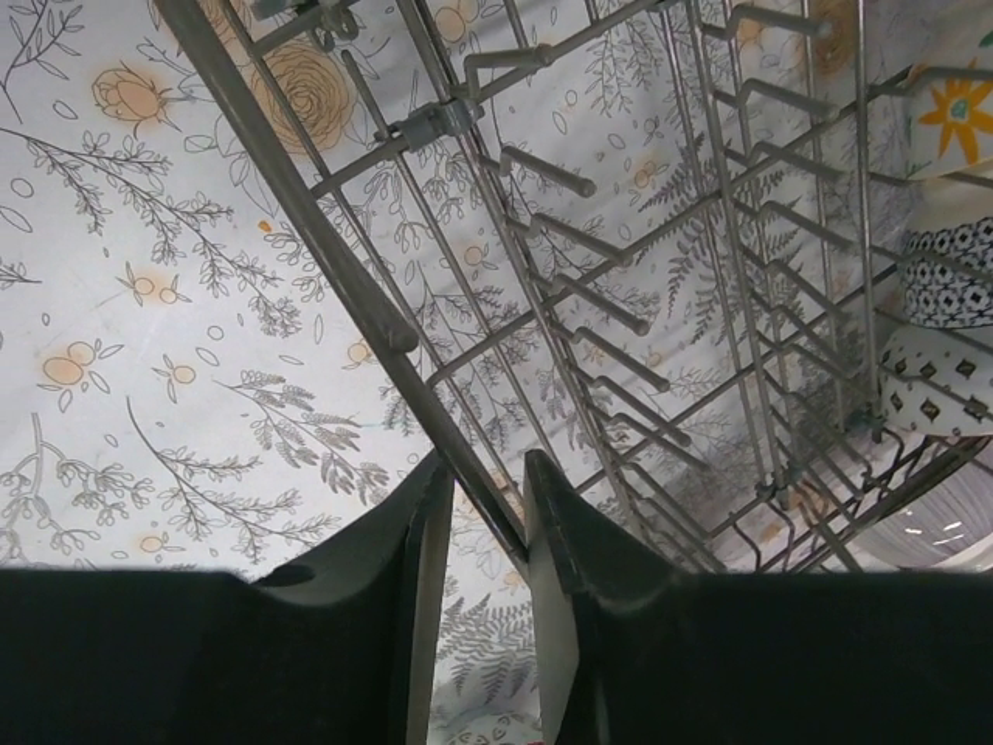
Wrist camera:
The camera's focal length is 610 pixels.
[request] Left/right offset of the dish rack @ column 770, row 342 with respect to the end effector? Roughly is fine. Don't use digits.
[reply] right seventeen centimetres
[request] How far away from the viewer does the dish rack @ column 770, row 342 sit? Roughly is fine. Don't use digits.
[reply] thirty-eight centimetres
